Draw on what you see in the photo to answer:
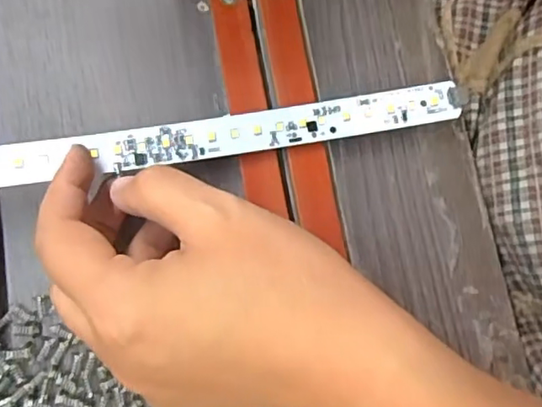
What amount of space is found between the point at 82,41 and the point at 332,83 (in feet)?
0.397

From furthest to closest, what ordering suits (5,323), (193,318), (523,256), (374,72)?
(523,256) → (374,72) → (5,323) → (193,318)

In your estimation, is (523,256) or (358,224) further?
(523,256)

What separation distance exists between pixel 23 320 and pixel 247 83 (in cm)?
14.5

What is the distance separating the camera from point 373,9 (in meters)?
0.283

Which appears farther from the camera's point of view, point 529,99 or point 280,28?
point 529,99

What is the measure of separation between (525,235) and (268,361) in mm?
186

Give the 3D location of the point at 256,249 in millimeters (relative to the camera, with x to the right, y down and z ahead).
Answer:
(-5, 15, 191)

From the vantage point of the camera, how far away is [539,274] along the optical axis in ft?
1.017

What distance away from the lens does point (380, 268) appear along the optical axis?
263 millimetres

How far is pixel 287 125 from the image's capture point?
0.840 feet

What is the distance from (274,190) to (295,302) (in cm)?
8.6

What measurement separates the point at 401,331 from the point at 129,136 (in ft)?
0.445

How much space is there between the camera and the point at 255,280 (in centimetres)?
18.5

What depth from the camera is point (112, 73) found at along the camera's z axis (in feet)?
0.892

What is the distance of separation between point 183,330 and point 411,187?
0.445 ft

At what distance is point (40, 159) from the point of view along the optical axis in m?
0.238

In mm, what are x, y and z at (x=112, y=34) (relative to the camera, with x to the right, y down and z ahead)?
(-77, -82, 276)

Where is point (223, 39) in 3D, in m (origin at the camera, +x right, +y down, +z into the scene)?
(-0.023, -0.078, 0.273)

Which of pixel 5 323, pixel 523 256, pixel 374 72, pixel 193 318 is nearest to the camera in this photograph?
pixel 193 318

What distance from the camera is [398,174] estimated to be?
0.885 ft

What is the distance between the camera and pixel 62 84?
0.270 metres
